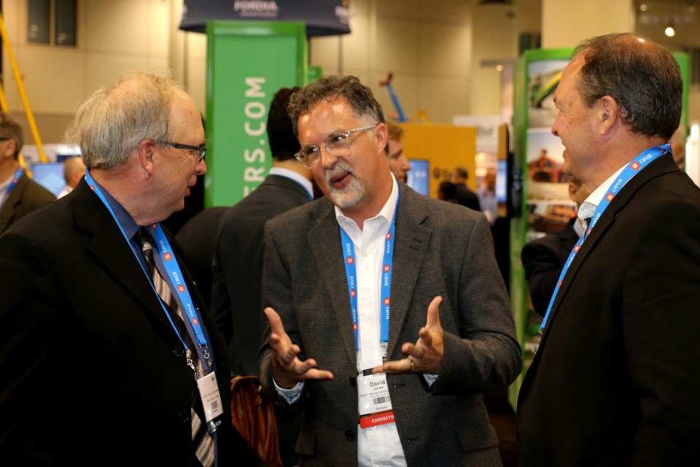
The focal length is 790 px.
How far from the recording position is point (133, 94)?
2.02m

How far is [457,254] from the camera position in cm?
225

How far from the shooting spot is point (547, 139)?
575cm

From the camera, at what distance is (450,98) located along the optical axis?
18.9 metres

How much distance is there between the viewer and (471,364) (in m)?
2.07

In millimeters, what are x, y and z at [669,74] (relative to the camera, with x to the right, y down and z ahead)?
(736, -366, 1811)

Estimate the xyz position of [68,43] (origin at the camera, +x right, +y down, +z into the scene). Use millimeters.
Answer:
(-5524, -3723, 15391)

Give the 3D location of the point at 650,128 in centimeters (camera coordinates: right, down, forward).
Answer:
(70, -24, 182)

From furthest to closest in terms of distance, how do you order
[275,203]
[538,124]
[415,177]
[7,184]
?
[415,177] → [538,124] → [7,184] → [275,203]

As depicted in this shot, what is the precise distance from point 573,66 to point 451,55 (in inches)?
680

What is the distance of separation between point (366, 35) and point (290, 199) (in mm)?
15029

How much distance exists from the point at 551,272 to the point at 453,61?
15416mm

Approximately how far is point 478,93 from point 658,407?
61.0ft

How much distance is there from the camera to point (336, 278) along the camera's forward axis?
2.26m

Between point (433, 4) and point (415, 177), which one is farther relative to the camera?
point (433, 4)

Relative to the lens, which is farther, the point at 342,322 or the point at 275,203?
the point at 275,203

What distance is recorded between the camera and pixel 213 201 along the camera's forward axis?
4938 mm

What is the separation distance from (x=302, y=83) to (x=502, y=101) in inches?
499

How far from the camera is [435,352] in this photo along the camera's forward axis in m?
1.98

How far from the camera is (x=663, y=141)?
186 cm

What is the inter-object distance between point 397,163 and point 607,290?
110 inches

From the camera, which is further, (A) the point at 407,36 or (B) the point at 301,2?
(A) the point at 407,36

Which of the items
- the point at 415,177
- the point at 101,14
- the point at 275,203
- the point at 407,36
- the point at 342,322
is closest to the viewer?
the point at 342,322
